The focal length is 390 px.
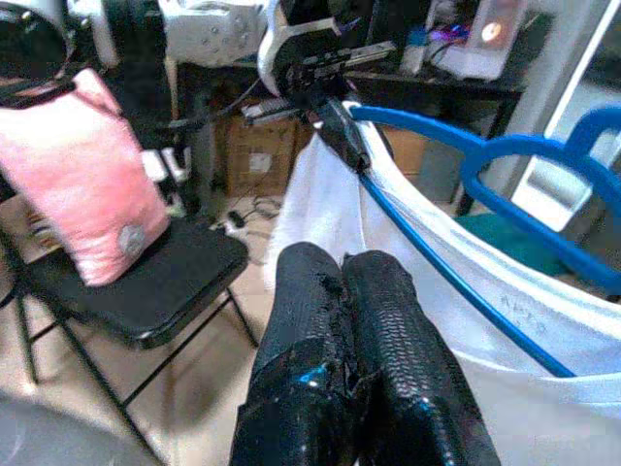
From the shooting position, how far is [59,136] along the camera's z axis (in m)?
0.70

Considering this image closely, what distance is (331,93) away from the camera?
306 mm

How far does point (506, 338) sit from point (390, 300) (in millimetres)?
175

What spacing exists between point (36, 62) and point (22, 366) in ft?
3.45

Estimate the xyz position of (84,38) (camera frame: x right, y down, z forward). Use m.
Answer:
(-0.172, -0.148, 0.299)

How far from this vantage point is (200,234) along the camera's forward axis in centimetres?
97.5

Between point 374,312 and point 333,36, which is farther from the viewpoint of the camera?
point 333,36

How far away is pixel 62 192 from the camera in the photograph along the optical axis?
28.64 inches

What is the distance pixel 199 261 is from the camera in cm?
89.3

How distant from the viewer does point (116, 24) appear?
0.989 ft

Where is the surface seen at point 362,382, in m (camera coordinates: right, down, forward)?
(0.008, 0.023, 0.059)

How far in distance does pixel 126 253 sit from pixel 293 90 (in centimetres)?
66.7

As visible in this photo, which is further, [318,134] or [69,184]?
[69,184]

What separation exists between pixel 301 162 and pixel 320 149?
1.42 inches

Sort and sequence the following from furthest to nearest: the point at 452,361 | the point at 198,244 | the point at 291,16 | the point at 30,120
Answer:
1. the point at 198,244
2. the point at 30,120
3. the point at 291,16
4. the point at 452,361

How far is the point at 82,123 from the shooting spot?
73.3cm

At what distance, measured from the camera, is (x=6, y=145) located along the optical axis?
0.67 metres

